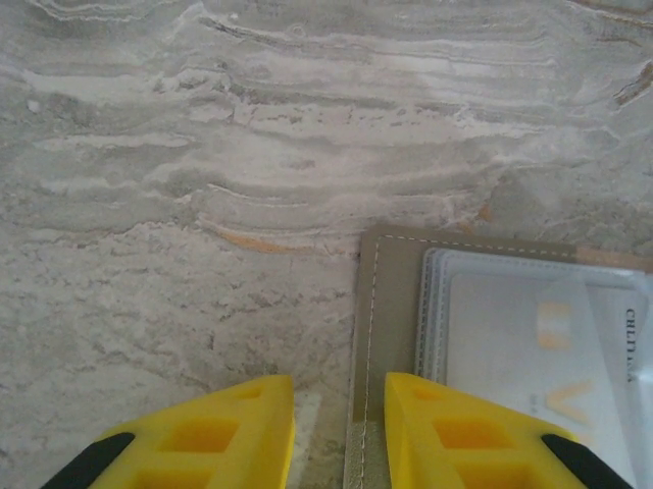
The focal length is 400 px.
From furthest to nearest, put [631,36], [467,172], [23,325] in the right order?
[631,36]
[467,172]
[23,325]

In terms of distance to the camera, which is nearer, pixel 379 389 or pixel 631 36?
pixel 379 389

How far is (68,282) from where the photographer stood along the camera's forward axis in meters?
0.09

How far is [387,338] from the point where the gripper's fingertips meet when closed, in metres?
0.02

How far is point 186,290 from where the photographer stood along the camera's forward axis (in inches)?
3.63

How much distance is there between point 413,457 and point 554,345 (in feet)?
0.20

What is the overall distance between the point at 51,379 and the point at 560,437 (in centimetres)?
9.7

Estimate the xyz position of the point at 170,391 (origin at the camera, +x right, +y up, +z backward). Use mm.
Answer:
(-36, -33, -88)

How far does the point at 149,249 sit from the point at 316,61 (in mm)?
66

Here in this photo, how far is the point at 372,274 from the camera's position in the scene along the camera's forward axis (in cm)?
10.2

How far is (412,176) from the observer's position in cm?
10.9

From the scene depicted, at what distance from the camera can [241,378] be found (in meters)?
0.09

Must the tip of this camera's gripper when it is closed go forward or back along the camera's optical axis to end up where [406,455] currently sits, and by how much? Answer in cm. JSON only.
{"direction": "back", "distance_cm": 2.5}

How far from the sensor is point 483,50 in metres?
0.12

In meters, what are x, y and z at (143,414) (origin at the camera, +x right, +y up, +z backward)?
(-0.041, -0.037, -0.086)

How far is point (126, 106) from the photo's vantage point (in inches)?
3.77

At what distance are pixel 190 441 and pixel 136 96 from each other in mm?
79

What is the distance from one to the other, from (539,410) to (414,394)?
0.04 m

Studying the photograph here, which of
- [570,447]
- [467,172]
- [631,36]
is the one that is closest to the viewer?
[570,447]

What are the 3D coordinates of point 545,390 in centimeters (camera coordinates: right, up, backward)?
(5.4, -3.7, -10.0)

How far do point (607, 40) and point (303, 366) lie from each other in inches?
5.70

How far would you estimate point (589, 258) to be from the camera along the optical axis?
11.4 cm

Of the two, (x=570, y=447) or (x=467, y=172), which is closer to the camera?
(x=570, y=447)

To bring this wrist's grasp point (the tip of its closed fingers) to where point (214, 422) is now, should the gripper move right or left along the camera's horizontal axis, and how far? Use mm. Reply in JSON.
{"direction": "left", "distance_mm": 22}

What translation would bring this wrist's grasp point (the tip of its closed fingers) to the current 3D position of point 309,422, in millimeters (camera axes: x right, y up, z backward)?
(-6, -7, -1)

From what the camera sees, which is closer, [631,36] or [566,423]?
[566,423]

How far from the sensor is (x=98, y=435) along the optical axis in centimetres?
8.4
